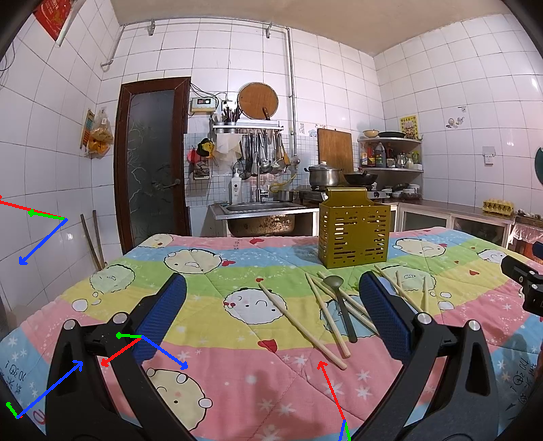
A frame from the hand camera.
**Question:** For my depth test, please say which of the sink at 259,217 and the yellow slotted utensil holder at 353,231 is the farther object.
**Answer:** The sink

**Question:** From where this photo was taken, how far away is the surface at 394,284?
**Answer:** 31.0 cm

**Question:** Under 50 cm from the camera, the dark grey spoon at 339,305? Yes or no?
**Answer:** Yes

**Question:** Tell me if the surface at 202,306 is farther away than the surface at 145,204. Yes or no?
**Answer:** No

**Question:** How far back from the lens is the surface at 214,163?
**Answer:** 163.3 cm

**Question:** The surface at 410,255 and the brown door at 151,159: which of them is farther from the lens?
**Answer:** The brown door at 151,159

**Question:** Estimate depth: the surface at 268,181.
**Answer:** 176.7 cm

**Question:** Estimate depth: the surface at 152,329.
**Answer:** 6.7 cm

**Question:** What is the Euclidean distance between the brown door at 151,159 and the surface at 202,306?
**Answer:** 159.0 cm

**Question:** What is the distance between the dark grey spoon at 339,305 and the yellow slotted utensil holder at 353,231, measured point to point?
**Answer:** 18.3 cm

